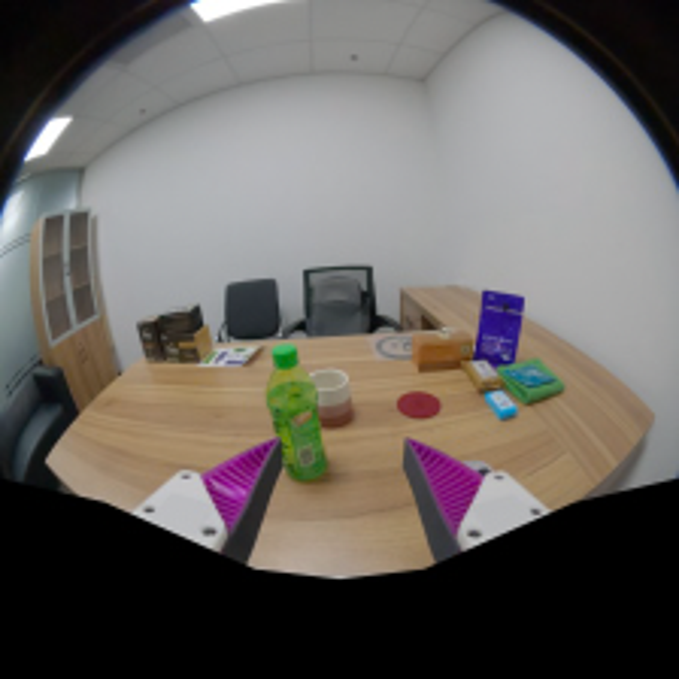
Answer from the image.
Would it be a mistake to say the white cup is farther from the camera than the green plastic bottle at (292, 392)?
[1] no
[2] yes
1
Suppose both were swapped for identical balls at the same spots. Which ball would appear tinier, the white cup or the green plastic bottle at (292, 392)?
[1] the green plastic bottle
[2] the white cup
2
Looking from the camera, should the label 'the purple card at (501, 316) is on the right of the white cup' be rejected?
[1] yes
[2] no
2
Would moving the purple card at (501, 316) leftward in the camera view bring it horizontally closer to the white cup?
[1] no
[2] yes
2
